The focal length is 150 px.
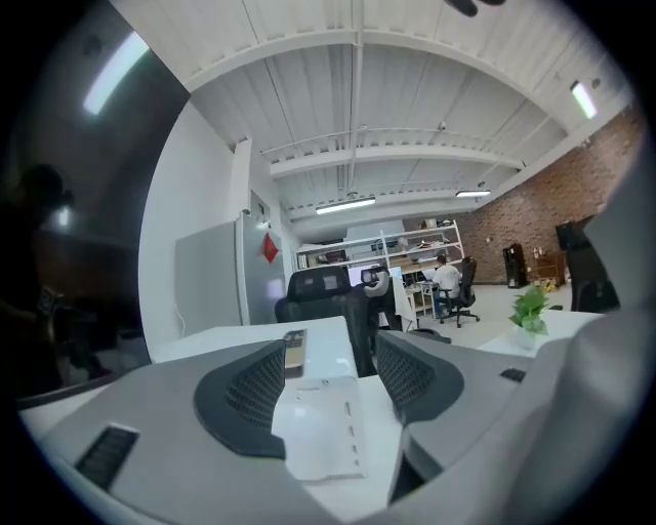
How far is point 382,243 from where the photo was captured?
3191mm

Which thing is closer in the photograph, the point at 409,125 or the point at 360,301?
the point at 360,301

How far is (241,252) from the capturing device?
2.163 feet

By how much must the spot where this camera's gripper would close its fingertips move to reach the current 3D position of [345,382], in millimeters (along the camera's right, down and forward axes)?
(11, 88, 38)

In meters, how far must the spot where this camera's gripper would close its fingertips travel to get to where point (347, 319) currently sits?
0.76

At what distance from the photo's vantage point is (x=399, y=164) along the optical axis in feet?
7.79

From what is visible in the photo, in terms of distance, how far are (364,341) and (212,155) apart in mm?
1914

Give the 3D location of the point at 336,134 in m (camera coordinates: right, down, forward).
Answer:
(0.090, -1.588, 1.645)

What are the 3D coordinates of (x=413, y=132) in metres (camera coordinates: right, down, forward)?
(1.200, -1.815, 1.668)

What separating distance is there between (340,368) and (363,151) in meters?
2.48

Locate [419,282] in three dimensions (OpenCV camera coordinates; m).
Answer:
(1.993, 0.511, 3.106)

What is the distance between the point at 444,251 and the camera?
3401 mm

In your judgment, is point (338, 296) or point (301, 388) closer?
point (301, 388)

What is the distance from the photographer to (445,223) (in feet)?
10.40

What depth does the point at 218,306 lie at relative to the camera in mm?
639

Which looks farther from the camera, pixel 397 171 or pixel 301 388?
pixel 397 171

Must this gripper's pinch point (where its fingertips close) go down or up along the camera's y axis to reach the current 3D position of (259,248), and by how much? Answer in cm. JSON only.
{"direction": "up", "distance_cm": 11.4}

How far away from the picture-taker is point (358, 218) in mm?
3641

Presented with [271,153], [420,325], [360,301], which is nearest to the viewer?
[360,301]

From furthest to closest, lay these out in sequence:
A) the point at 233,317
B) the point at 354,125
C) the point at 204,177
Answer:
1. the point at 354,125
2. the point at 204,177
3. the point at 233,317

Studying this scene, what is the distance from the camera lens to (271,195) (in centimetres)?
194.1

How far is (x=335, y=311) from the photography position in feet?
2.70

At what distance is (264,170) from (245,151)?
0.39m

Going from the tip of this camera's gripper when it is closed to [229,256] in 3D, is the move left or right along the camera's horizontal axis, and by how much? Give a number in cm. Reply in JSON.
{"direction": "left", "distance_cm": 49.0}

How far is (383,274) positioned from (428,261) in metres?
2.26

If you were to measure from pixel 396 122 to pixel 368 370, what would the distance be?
260.3 cm

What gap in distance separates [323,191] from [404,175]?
1683 millimetres
